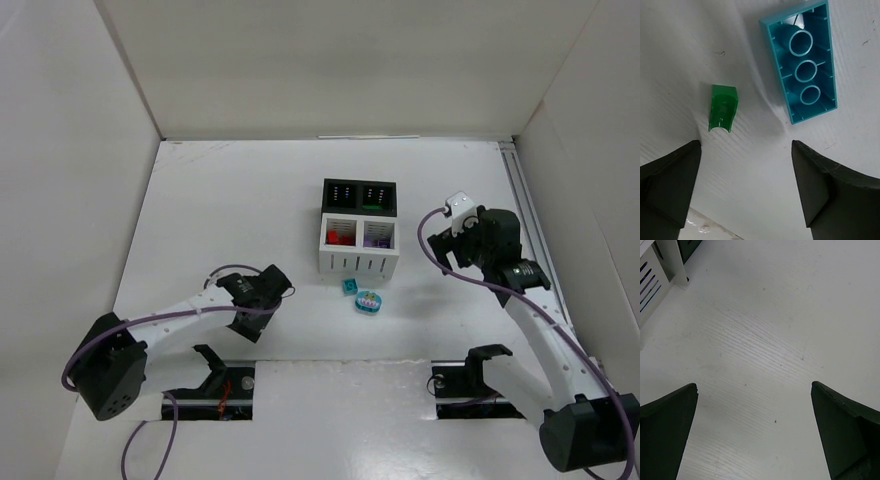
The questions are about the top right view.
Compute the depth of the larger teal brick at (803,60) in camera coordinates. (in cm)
Approximately 10.8 centimetres.

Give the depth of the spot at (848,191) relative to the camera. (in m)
I'd say 0.061 metres.

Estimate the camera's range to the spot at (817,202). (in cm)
9.1 centimetres, roughly.

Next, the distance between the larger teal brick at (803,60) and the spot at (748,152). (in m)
roughly 0.090 metres

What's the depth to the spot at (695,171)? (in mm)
It's 136 millimetres away.

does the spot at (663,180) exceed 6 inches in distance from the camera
No

